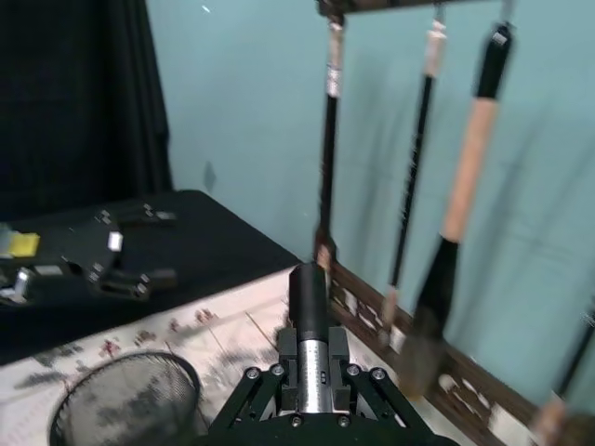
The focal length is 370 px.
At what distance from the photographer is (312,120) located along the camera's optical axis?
0.497m

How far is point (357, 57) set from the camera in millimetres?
418

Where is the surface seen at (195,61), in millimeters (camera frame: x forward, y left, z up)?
(726, 206, 325)

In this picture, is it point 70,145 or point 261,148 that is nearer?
point 261,148

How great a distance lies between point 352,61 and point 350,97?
39 millimetres

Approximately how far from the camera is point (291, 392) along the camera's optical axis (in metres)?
0.139

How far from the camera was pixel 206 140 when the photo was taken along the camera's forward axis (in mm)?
775

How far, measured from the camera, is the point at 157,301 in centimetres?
44.6

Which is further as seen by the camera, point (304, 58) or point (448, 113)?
point (304, 58)

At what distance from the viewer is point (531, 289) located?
12.71 inches

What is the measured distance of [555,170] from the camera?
0.287 metres

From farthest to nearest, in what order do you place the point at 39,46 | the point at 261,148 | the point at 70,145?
1. the point at 70,145
2. the point at 39,46
3. the point at 261,148

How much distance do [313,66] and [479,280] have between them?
1.072 feet

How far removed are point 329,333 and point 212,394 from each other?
0.760 ft

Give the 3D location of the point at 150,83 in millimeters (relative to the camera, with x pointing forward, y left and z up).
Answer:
(905, 370, 352)

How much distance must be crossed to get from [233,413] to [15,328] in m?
0.400

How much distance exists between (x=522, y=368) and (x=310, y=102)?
389 mm

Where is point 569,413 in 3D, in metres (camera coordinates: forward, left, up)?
(0.202, -0.151, -0.106)

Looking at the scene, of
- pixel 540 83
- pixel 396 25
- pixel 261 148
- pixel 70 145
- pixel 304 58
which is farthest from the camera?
pixel 70 145

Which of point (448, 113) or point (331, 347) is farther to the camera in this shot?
point (448, 113)

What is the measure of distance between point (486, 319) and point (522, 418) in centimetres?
14.9

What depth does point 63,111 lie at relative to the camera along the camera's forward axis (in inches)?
34.55

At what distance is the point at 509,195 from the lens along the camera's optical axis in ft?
1.048
